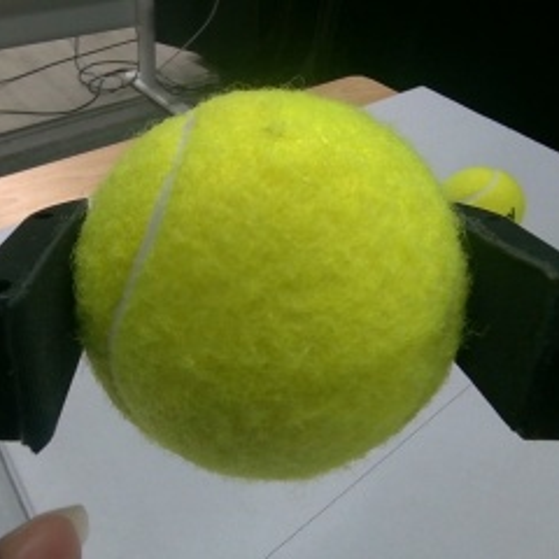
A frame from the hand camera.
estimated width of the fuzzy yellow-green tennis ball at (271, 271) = 7 centimetres.
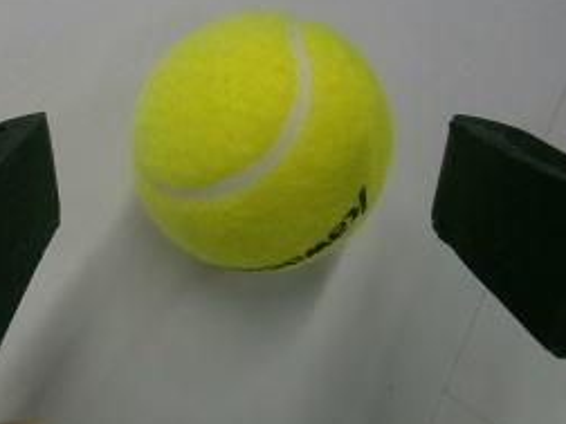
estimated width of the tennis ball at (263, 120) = 6 centimetres.
